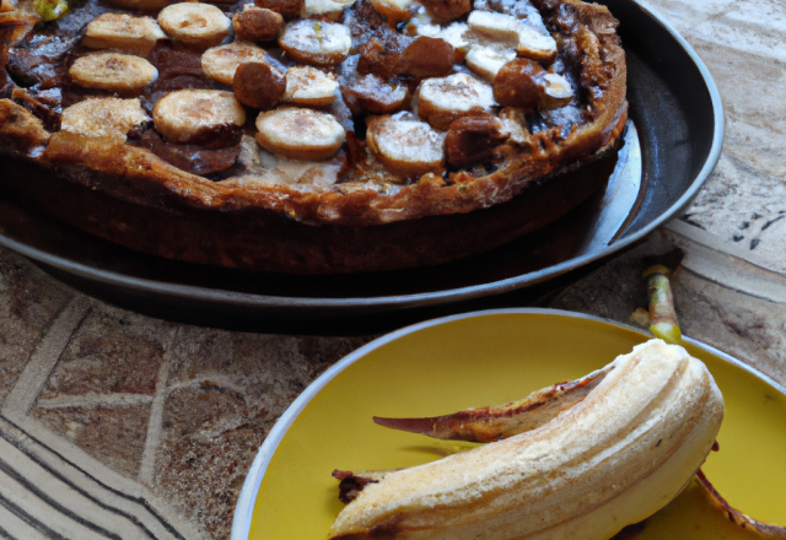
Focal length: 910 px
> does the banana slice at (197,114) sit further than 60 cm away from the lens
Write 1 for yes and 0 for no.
0
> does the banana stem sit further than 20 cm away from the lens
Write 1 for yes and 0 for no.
1
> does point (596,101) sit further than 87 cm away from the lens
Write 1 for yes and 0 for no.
0
